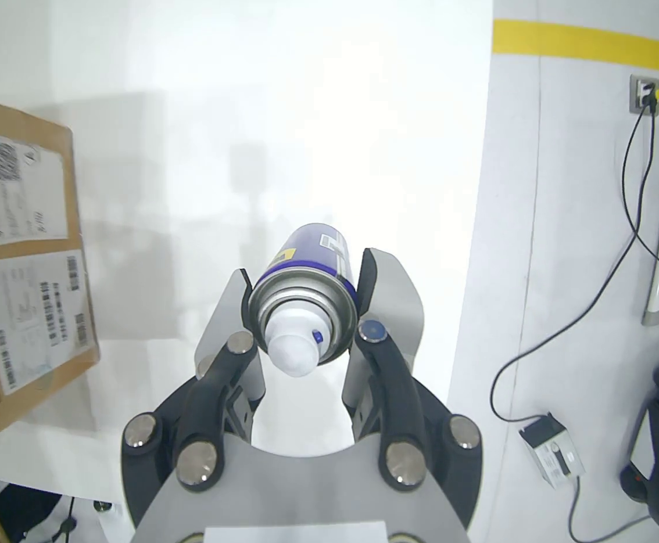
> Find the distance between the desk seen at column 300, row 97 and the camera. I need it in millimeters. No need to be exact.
From the lens, the desk seen at column 300, row 97 is about 231 mm away.
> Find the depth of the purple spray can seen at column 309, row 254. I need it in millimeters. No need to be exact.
The distance between the lens and the purple spray can seen at column 309, row 254 is 110 mm.
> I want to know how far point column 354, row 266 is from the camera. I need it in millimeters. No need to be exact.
The camera is separated from point column 354, row 266 by 262 mm.
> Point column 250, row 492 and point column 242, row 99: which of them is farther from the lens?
Looking at point column 250, row 492 and point column 242, row 99, the one further back is point column 242, row 99.
